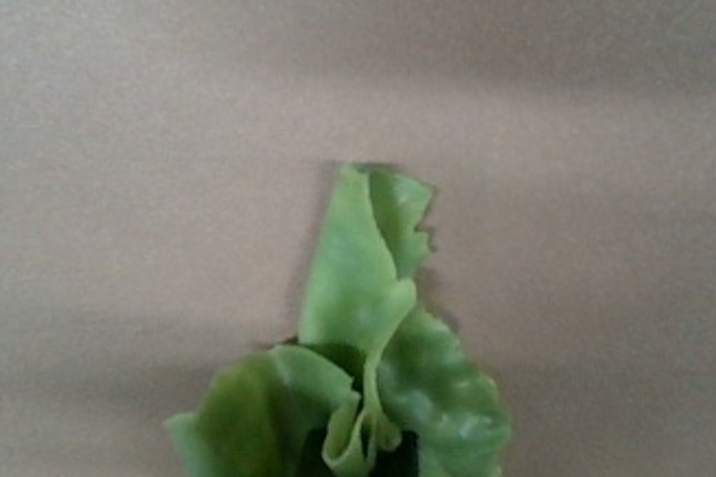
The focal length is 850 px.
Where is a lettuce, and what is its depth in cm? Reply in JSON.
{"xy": [375, 368], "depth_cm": 14.9}
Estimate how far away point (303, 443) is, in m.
0.156
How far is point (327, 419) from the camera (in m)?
0.154
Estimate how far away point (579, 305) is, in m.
0.155
